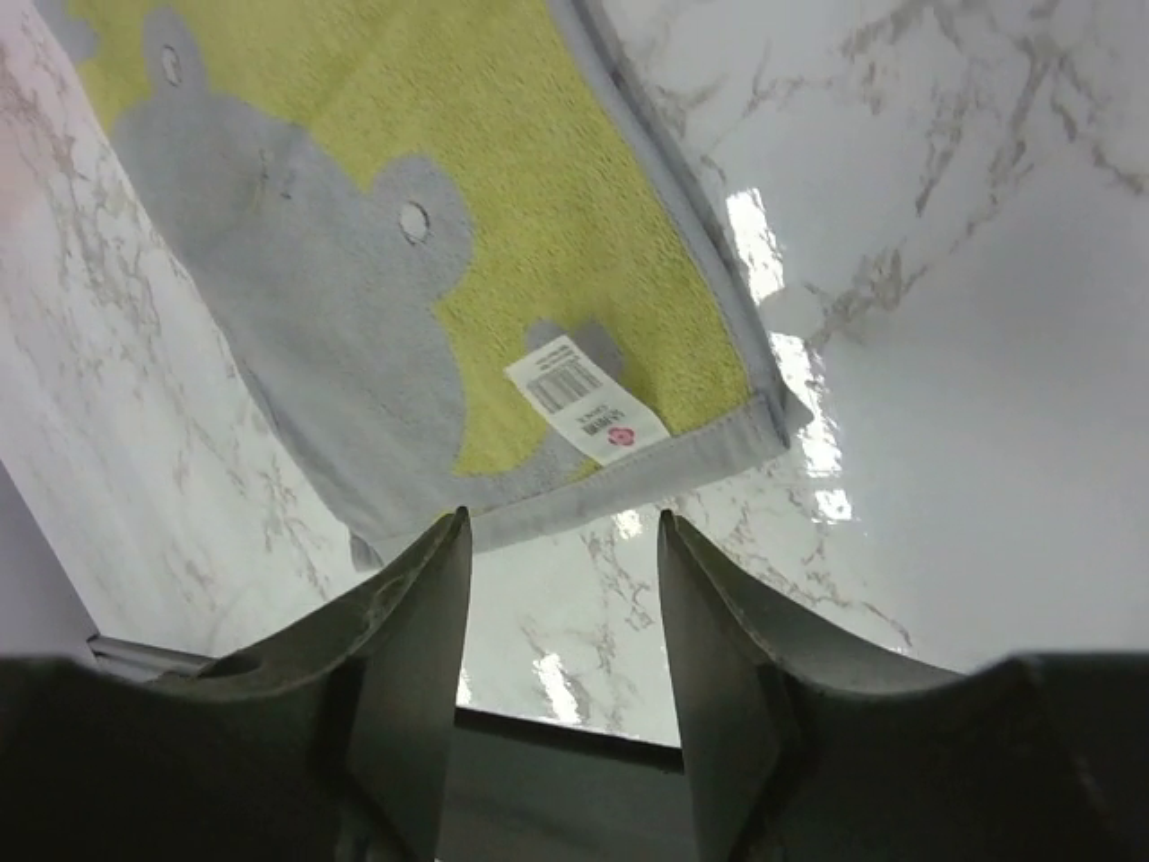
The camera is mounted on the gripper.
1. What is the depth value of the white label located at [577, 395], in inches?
Along the camera's viewing axis, the white label located at [577, 395] is 9.2 inches out.
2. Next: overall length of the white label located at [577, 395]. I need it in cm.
Physically, the white label located at [577, 395] is about 4.8 centimetres in length.
